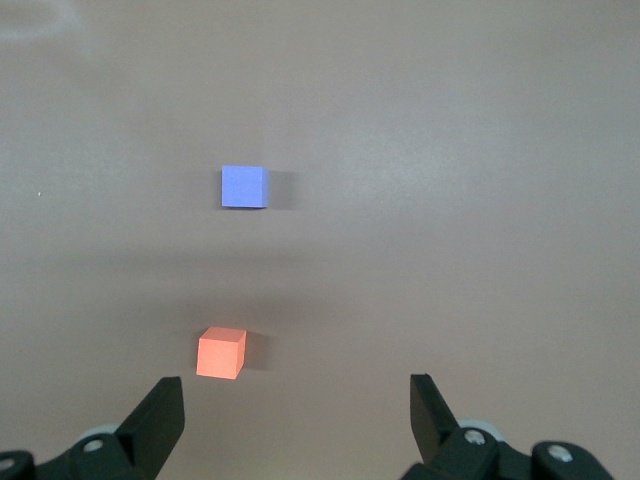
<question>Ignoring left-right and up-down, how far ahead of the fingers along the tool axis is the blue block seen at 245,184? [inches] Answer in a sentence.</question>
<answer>The along-axis distance from the fingertips to the blue block seen at 245,184 works out to 16.3 inches.</answer>
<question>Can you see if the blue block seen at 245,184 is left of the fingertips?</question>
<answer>Yes</answer>
